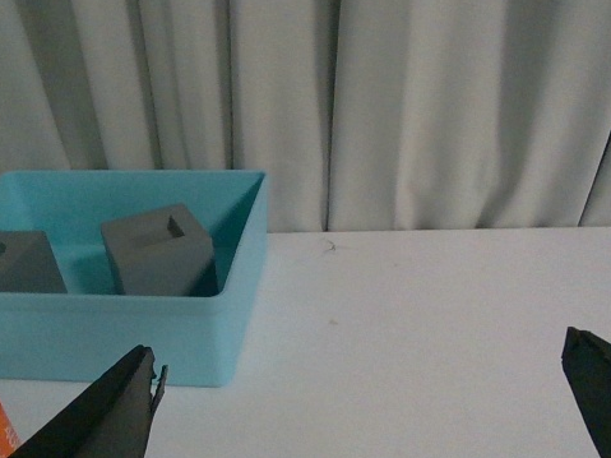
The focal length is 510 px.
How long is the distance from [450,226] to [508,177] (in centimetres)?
9.3

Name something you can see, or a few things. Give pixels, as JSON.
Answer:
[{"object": "box", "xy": [69, 337]}]

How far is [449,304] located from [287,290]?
0.173m

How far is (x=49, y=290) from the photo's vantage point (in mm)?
514

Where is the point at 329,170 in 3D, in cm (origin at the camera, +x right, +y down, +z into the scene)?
(2.9, -7.1, 62.2)

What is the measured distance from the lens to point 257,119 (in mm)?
569

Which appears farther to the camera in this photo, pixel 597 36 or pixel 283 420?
pixel 597 36

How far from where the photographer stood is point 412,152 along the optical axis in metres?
0.599

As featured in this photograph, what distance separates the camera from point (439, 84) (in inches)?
21.99

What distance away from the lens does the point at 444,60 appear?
0.542 meters

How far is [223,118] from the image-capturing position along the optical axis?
57.8 centimetres

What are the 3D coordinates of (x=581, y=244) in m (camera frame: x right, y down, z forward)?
(0.342, 0.019, 0.633)

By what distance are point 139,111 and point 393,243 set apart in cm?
34.0

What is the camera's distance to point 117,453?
0.082 metres

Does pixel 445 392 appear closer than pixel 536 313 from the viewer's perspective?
Yes

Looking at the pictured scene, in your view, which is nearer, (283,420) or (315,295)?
(283,420)

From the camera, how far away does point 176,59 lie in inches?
20.73

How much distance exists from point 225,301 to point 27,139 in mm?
368
